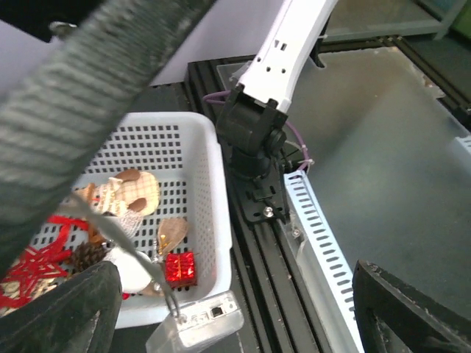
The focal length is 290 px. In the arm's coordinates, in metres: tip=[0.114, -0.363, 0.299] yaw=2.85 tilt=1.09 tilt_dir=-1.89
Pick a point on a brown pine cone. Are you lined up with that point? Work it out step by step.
Brown pine cone: at (89, 254)
Going straight down, the gripper lands: below the picture
Gap right in the picture ~ -0.171 m
Gap up in the picture ~ 0.105 m
Picture right, in the arm's axes = (cos(yaw), sin(yaw)) = (cos(2.85), sin(2.85)) = (-0.958, 0.287)
Picture up, in the arm's axes = (-sin(yaw), cos(yaw)) = (-0.287, -0.958)
Move = gap right * picture right + gap up * picture up = -0.171 * (-0.958, 0.287) + 0.105 * (-0.287, -0.958) = (0.134, -0.150) m
Goal = tip + move = (0.114, -0.363) + (0.134, -0.150) = (0.248, -0.513) m
Distance to move = sqrt(0.134**2 + (-0.150)**2) = 0.201 m
Lined up (within 0.02 m)? 0.201 >= 0.02, so no
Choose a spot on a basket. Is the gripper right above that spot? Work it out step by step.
Basket: at (174, 146)
Going straight down, the gripper lands: below the picture
Gap right in the picture ~ -0.085 m
Gap up in the picture ~ 0.264 m
Picture right, in the arm's axes = (cos(yaw), sin(yaw)) = (cos(2.85), sin(2.85)) = (-0.958, 0.287)
Picture up, in the arm's axes = (-sin(yaw), cos(yaw)) = (-0.287, -0.958)
Move = gap right * picture right + gap up * picture up = -0.085 * (-0.958, 0.287) + 0.264 * (-0.287, -0.958) = (0.006, -0.277) m
Goal = tip + move = (0.114, -0.363) + (0.006, -0.277) = (0.120, -0.640) m
Distance to move = sqrt(0.006**2 + (-0.277)**2) = 0.277 m
Lined up (within 0.02 m)? 0.277 >= 0.02, so no
